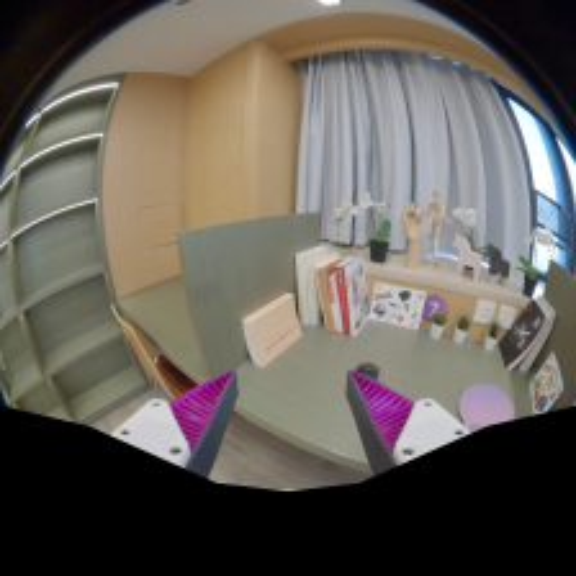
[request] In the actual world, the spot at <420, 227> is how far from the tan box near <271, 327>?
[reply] 654 mm
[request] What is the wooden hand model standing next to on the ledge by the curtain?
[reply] A jointed wooden figure and a potted white orchid
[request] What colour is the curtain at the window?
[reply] The curtain is light grey.
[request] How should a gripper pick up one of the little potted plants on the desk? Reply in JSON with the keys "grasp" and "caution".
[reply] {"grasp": "hold the pot gently by its sides", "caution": "keep it upright and avoid squeezing the leaves"}
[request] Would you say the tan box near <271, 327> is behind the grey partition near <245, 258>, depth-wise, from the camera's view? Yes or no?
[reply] yes
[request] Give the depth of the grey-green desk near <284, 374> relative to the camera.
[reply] 596 mm
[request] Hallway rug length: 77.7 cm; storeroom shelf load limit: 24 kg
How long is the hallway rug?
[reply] 77.7 cm
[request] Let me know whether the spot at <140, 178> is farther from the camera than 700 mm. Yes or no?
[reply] yes
